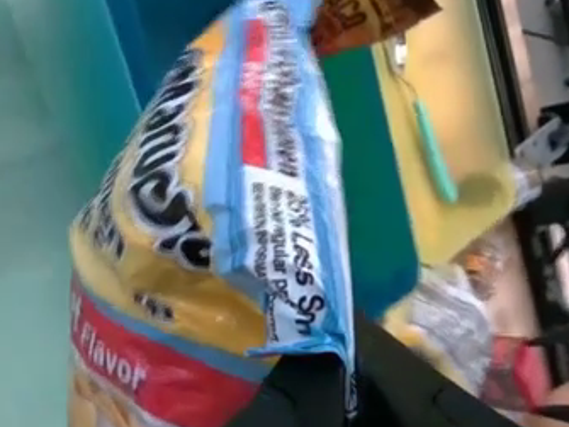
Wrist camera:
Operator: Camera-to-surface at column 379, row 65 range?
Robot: Roughly 502 mm
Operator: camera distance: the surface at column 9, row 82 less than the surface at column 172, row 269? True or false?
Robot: False
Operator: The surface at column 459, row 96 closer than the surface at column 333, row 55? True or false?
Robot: False
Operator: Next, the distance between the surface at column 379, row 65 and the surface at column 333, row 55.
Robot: Roughly 123 mm
